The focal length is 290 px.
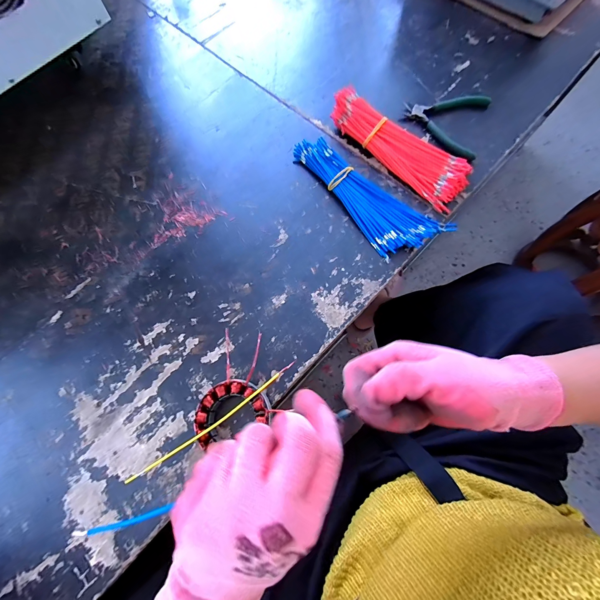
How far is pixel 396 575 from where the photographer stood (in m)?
0.27

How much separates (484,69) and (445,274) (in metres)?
0.60

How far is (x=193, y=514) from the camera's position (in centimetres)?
14.1

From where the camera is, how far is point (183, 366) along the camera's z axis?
0.39 meters

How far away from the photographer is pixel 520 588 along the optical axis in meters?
0.20

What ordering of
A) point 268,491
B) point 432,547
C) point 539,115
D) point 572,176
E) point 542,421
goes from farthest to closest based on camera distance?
point 572,176
point 539,115
point 432,547
point 542,421
point 268,491

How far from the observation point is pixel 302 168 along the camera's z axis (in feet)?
1.55

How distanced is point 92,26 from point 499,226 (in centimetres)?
123.0

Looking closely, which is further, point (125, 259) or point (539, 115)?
point (539, 115)

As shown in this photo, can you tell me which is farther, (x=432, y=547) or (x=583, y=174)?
(x=583, y=174)

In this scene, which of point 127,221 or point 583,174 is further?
point 583,174

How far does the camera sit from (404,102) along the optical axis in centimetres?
50.5

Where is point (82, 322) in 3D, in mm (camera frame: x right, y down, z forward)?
(-312, 33, 411)

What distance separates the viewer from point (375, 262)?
1.373 ft

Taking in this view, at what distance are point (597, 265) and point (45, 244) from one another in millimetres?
1421

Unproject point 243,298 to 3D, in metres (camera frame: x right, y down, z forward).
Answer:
(-0.081, -0.002, 0.411)

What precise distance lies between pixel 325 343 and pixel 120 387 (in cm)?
27.9

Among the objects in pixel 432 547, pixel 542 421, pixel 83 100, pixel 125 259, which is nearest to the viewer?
pixel 542 421

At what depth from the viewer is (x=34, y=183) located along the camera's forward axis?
1.623 feet

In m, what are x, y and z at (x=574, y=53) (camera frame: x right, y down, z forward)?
(0.522, -0.469, 0.545)

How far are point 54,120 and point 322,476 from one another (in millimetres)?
738

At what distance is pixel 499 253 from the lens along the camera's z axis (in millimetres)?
1006

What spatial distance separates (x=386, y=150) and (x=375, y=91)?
168 mm
